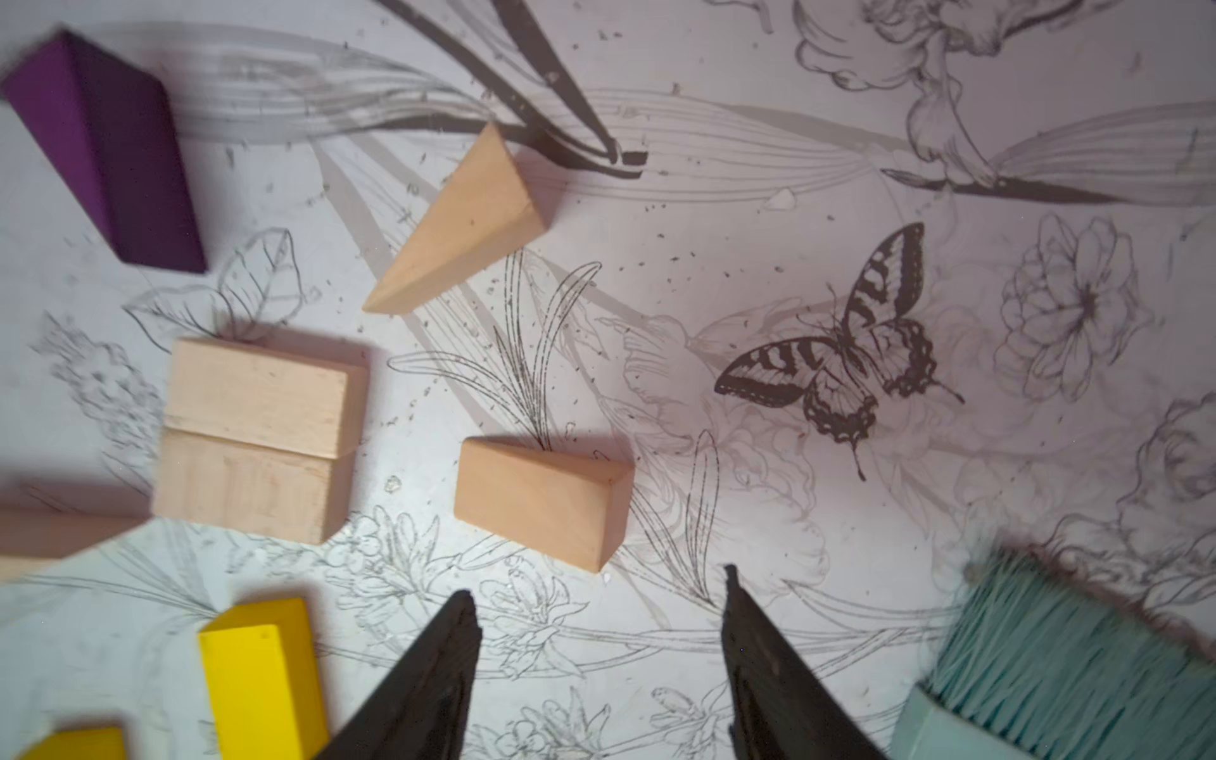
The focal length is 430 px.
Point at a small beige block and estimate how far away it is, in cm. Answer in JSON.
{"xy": [225, 484], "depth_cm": 14.7}
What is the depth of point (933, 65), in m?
0.152
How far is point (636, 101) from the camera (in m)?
0.152
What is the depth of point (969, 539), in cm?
16.6
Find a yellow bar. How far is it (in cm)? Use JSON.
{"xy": [259, 660], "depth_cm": 15.1}
